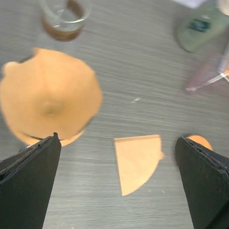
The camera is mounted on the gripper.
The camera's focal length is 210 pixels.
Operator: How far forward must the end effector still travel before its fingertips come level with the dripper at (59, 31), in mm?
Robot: 236 mm
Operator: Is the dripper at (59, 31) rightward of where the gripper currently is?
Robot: nope
